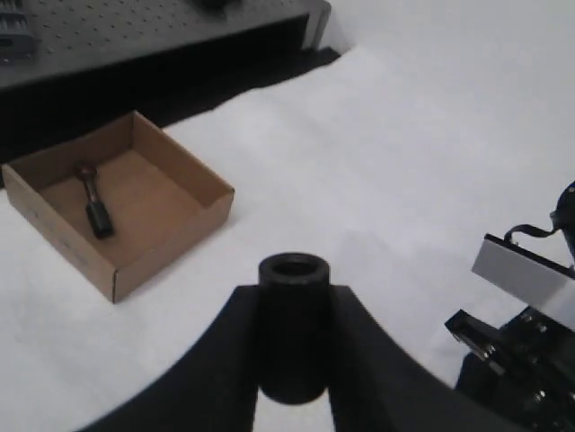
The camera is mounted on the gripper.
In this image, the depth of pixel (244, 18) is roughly 69.8 cm.
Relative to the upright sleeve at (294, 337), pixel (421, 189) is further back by 52.6 cm.
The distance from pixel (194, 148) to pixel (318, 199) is 16.6 cm.
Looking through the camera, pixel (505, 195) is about 68.2 cm away.
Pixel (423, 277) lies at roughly 51.7 cm from the camera.
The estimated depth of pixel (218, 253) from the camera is 45.5 cm.
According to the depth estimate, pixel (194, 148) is 54.9 cm from the camera.
